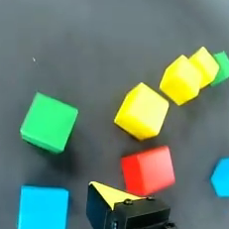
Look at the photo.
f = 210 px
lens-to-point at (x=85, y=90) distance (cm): 17.8
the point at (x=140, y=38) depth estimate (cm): 22.3
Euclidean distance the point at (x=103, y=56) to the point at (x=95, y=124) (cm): 6.8
